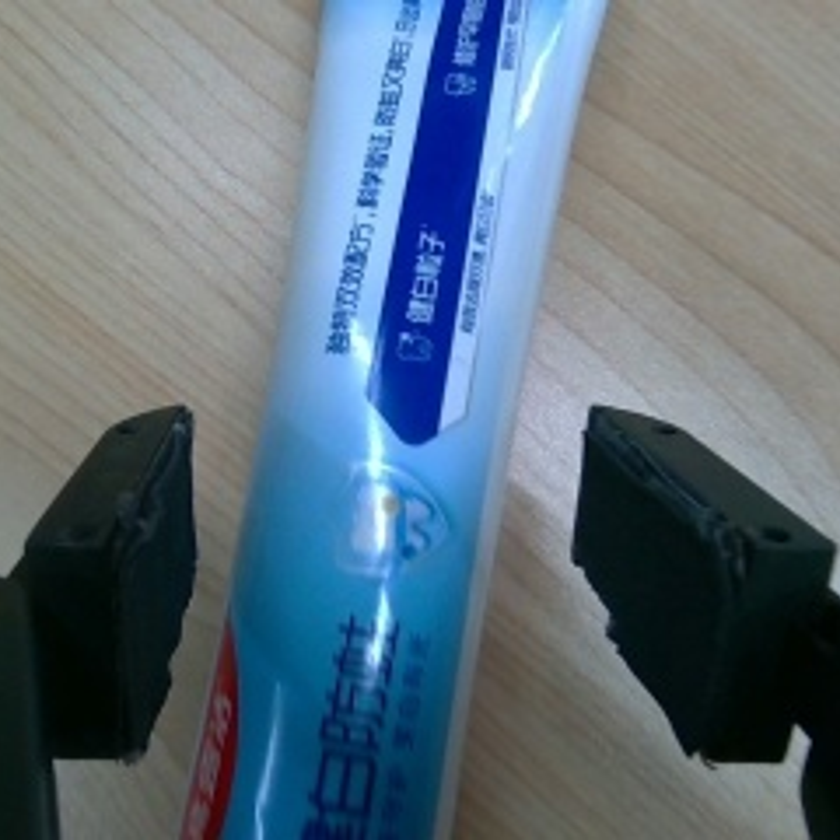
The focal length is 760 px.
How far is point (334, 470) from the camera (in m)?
0.10
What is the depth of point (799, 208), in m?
0.14
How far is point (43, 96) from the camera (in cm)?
16.3
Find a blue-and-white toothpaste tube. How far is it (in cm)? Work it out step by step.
Pixel: (449, 75)
Endpoints: (269, 397), (507, 438)
Apparent span = √((507 - 269)² + (438 - 397)²) = 242 px
Real span ≈ 3.5 cm
Distance = focal length × real span / apparent span = 760 × 3.5 / 242 = 11.0 cm
